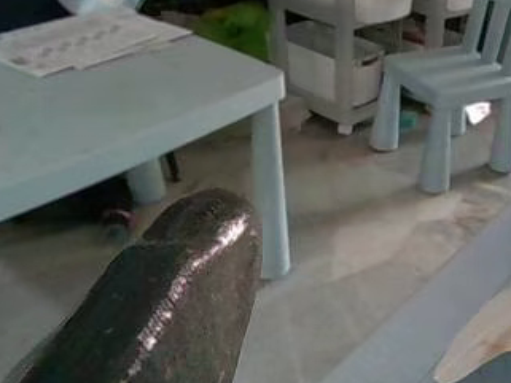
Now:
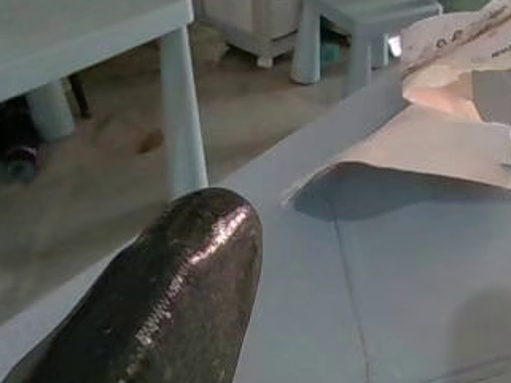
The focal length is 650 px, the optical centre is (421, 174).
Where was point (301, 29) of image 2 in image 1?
[382, 98]
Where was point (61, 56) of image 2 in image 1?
[165, 134]
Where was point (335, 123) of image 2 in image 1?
[472, 267]
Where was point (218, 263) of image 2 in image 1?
on the gripper
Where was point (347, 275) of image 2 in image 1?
out of view
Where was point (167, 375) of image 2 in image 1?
on the gripper
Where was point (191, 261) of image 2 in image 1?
on the gripper
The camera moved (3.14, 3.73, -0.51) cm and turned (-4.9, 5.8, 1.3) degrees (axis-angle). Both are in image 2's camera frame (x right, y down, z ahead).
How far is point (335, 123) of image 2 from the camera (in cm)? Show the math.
Same point in image 1: (472, 267)
Lens distortion: small
With the camera's turn undone = (472, 267) rotated by (4.9, -5.8, -1.3) degrees = (407, 210)
Shift in y = 210 - 123 = 87 px
Pixels from centre = 210 - 174 = 36 px
Depth = (focal length * move down - pixels from centre * move ahead) / shift = (650 * 3.73 - 36 * (-0.51)) / 87 = (2424.5 - (-18.36)) / 87 = 2442.86 / 87 = 28.1 cm
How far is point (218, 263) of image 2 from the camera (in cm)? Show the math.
Same point in image 1: it moves with the camera, so can't triangulate
Estimated depth ~ 8.2 cm
